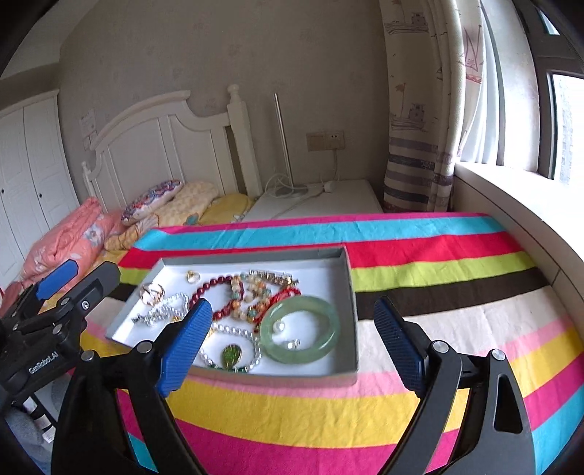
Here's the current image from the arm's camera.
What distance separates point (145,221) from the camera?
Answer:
82.1 cm.
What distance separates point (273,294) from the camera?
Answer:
26.3 cm.
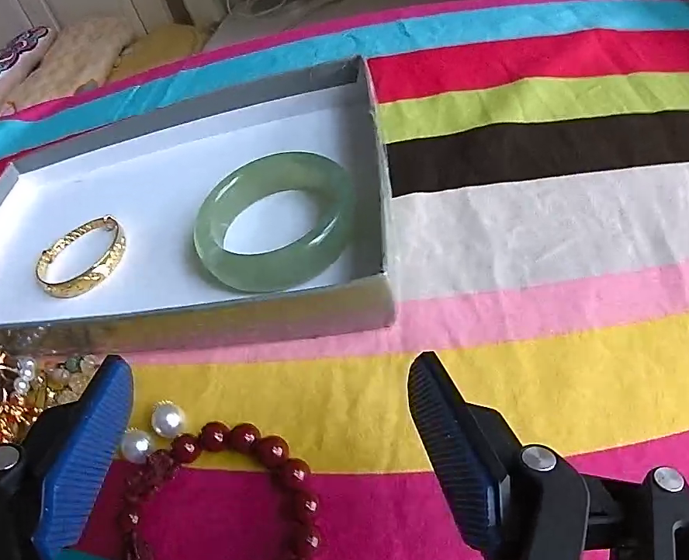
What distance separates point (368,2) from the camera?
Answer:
74.8 cm.
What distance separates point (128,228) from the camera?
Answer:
25.2 cm.
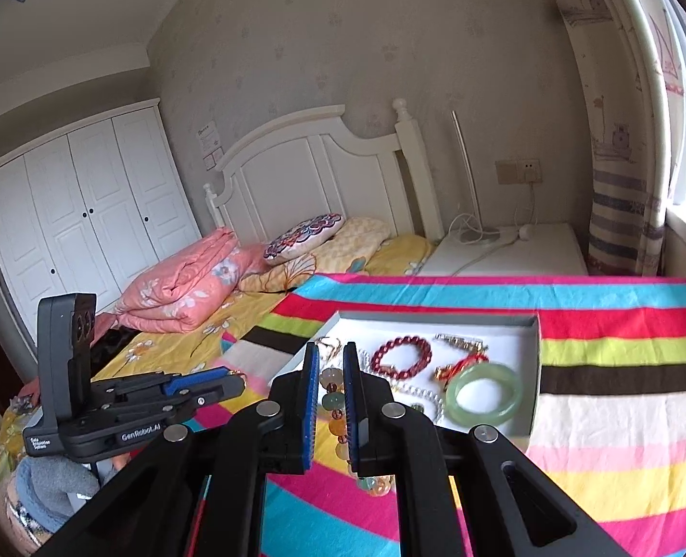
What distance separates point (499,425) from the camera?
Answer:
20.8 cm.
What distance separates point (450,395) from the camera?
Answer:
24.9 cm.
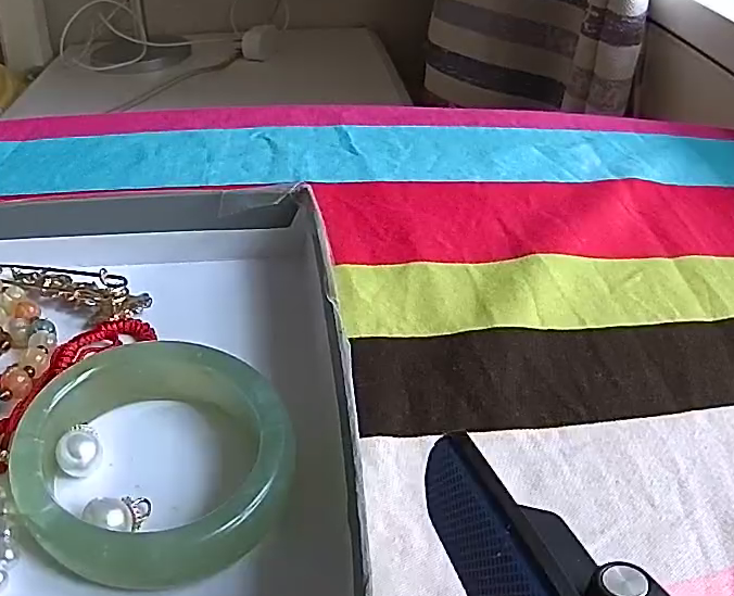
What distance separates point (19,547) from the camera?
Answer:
14.7 cm.
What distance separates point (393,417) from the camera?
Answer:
20.2 cm.
